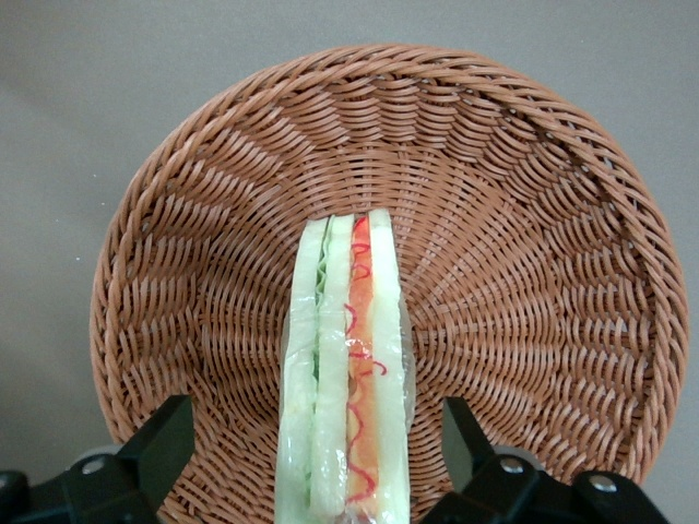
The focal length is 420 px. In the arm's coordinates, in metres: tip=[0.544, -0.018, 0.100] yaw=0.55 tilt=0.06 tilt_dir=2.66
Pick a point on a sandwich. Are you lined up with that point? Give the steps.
Sandwich: at (346, 371)
Spot straight below the gripper: (321, 403)
Offset right in the picture ≈ 0.009 m
Offset up in the picture ≈ 0.010 m
Picture right, in the arm's axes = (cos(yaw), sin(yaw)) = (cos(0.55), sin(0.55)) = (0.853, 0.523)
Picture up, in the arm's axes = (-sin(yaw), cos(yaw)) = (-0.523, 0.853)
Move = offset right * picture right + offset up * picture up = 0.009 * (0.853, 0.523) + 0.010 * (-0.523, 0.853) = (0.002, 0.013) m
Goal = tip + move = (0.544, -0.018) + (0.002, 0.013) = (0.546, -0.005) m
Length of the move = sqrt(0.002^2 + 0.013^2) = 0.013 m
Lined up (within 0.02 m)? 0.013 < 0.02, so yes
